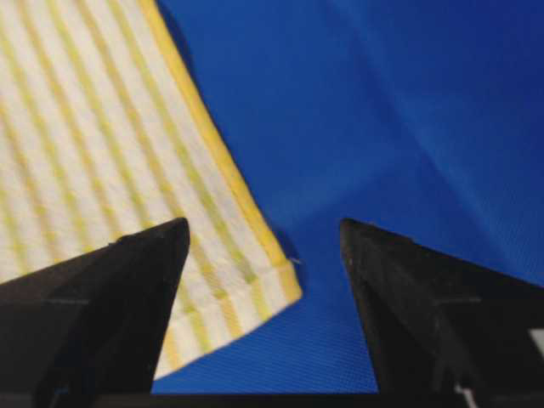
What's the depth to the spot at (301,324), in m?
0.228 meters
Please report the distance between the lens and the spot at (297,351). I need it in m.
0.225 meters
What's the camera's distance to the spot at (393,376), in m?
0.124 meters
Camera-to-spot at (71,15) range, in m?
0.264 meters
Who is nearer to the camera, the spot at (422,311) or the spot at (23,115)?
the spot at (422,311)
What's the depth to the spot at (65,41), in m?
0.261 meters
